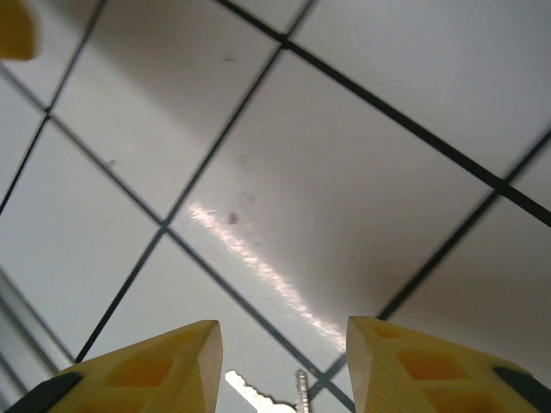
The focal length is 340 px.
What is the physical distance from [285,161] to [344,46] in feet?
0.165

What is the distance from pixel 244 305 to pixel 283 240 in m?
0.035

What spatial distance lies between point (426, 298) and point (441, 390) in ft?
0.241

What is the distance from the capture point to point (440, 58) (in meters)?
0.121

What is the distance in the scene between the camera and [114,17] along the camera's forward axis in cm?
17.1

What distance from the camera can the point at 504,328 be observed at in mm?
117

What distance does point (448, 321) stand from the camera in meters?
0.123

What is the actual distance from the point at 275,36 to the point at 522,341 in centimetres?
14.7

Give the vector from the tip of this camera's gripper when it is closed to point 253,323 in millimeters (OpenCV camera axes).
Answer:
(-12, 16, 57)

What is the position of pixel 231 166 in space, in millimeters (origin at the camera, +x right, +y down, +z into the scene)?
(-20, -19, 151)

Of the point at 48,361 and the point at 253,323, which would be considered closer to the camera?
the point at 253,323

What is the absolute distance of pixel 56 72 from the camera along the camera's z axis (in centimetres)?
18.6

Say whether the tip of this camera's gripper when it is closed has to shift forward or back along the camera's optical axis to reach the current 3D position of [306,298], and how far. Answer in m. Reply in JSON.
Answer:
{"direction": "forward", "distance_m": 0.048}

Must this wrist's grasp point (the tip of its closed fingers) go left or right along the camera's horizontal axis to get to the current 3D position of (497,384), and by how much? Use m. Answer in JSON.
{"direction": "right", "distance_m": 0.036}

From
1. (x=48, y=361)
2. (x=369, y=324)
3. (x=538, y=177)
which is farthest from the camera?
(x=48, y=361)

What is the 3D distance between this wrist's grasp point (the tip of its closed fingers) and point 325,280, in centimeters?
4.9

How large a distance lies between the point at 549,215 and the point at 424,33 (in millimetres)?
76

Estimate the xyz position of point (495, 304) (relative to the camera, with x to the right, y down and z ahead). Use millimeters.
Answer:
(77, 33, 118)

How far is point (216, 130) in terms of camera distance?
15.3 centimetres

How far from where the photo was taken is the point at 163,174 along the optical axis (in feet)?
0.537

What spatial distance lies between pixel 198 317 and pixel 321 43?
13.2 centimetres

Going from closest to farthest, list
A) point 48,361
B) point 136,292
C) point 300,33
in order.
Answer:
point 300,33 < point 136,292 < point 48,361

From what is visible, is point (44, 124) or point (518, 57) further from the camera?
point (44, 124)

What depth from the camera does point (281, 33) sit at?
141mm

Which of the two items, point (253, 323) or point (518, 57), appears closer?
point (518, 57)

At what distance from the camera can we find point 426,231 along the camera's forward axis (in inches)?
4.90

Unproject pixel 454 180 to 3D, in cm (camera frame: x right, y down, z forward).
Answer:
(6.4, -1.1, 12.1)
